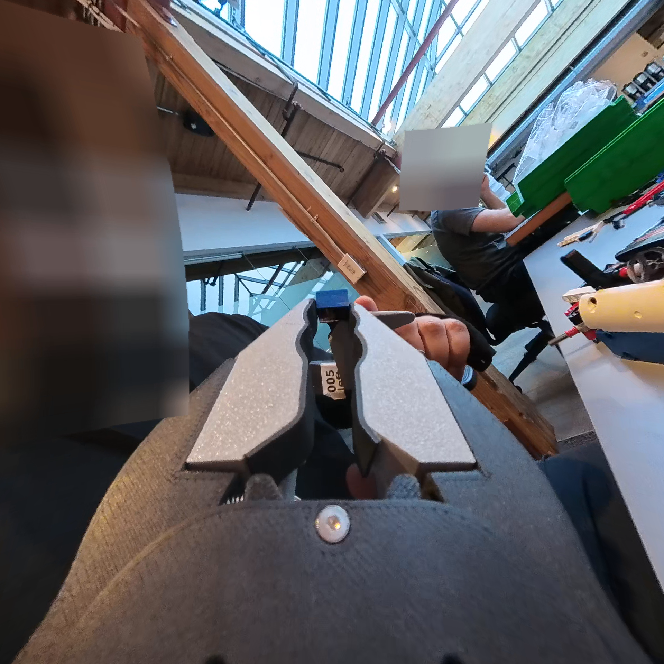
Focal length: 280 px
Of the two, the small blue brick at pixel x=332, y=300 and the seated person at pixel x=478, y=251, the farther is the seated person.
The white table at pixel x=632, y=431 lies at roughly 5.7 inches from the camera.
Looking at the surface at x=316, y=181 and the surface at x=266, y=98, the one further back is the surface at x=266, y=98.
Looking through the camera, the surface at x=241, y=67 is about 92.0 inches away.
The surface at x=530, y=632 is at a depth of 1.5 inches.
